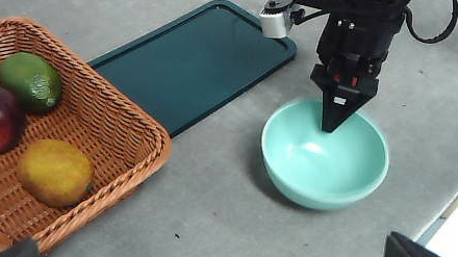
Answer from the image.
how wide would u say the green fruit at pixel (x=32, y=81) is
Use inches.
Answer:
Looks like 1.9 inches.
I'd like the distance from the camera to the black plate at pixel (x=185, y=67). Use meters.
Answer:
Looks like 0.604 meters.
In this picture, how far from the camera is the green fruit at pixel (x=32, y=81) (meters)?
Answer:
Its depth is about 0.497 meters.
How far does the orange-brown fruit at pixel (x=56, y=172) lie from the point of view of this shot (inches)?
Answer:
16.8 inches or so.
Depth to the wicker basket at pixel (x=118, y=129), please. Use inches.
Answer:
It's about 19.1 inches away.
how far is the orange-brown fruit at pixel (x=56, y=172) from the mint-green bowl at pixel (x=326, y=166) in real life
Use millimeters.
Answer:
About 270 millimeters, straight-line.
